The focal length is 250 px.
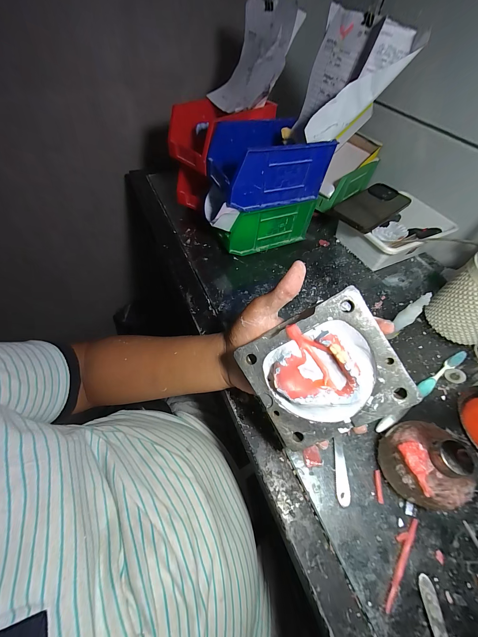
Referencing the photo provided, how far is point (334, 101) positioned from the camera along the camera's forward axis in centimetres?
30.0

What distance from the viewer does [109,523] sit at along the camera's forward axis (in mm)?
221

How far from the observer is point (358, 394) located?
0.723ft

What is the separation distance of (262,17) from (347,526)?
66.4 cm

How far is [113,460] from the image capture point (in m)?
0.27

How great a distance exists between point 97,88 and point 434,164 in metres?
0.70

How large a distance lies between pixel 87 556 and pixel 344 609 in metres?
0.22

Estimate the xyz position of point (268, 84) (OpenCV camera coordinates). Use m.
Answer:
(0.044, -0.354, 0.373)

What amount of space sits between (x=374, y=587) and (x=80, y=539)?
253 mm

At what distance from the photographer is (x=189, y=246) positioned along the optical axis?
45.7 centimetres

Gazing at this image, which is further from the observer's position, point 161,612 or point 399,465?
point 399,465

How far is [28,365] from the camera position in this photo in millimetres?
286

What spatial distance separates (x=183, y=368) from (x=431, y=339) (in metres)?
0.37

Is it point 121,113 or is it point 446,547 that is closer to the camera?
point 446,547

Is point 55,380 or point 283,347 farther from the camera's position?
point 55,380

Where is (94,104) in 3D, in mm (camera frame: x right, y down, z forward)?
(-339, -502, 579)

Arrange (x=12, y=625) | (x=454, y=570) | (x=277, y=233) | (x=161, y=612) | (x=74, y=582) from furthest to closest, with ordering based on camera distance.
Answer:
1. (x=277, y=233)
2. (x=454, y=570)
3. (x=161, y=612)
4. (x=74, y=582)
5. (x=12, y=625)

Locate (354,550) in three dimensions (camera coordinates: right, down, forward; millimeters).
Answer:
(108, 218, 232)

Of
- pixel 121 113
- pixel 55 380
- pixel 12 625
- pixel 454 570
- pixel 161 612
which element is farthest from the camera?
pixel 121 113

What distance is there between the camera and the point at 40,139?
1.737 ft

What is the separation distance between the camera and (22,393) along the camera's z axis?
264mm

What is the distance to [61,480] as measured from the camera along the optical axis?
205 millimetres

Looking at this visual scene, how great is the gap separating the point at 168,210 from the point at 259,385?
1.382 feet
